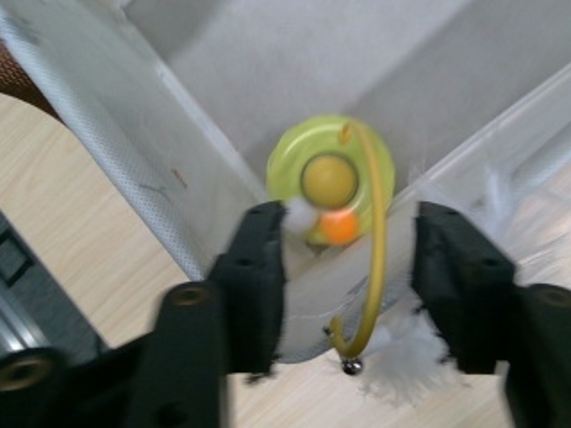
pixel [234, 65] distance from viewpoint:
31.0 cm
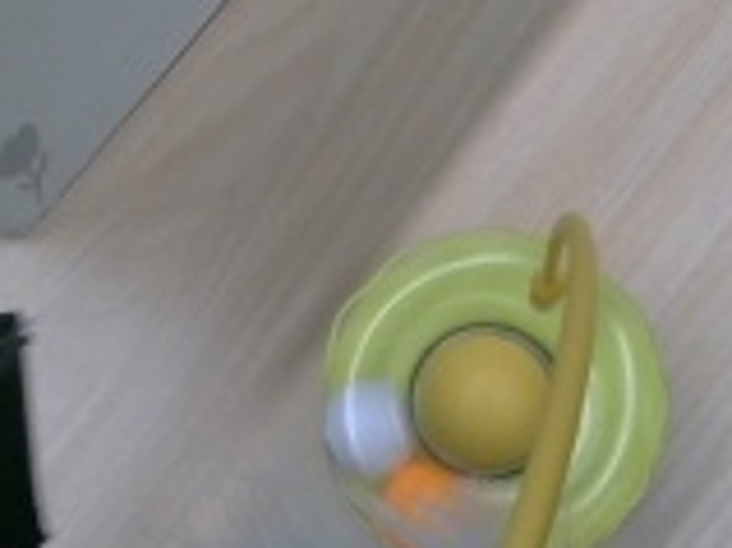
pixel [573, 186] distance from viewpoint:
30.2 cm
